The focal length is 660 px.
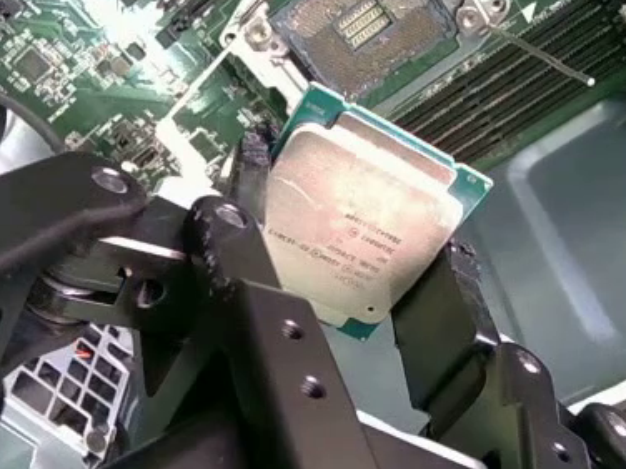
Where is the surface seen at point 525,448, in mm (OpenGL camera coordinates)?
(30, -30, -93)

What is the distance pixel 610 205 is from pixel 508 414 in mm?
174

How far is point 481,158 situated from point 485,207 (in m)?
0.02

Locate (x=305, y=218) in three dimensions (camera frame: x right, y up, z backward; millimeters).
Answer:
(-2, 3, -145)

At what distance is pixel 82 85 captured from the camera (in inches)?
11.28

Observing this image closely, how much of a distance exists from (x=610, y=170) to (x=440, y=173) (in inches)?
5.93

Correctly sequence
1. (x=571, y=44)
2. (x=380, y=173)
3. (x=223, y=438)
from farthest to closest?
(x=571, y=44) → (x=380, y=173) → (x=223, y=438)

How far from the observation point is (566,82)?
286 millimetres

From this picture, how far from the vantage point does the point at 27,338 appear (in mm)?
98

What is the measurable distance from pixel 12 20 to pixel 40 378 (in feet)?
0.52

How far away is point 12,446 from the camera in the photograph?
0.29 metres

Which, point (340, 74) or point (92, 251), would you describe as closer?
point (92, 251)

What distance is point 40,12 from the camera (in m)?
0.27

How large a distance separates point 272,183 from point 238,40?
0.473 feet

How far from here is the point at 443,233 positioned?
147 mm

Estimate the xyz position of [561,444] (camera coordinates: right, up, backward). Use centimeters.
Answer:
(3.7, -3.1, -9.7)

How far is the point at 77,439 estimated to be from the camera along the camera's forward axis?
0.30 meters

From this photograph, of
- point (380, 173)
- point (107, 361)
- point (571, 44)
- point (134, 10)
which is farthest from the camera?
point (107, 361)

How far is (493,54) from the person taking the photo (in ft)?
0.92

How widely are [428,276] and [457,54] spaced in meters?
0.16

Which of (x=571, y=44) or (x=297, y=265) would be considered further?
(x=571, y=44)

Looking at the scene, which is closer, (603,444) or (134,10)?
(603,444)

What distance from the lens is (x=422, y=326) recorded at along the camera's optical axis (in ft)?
0.48
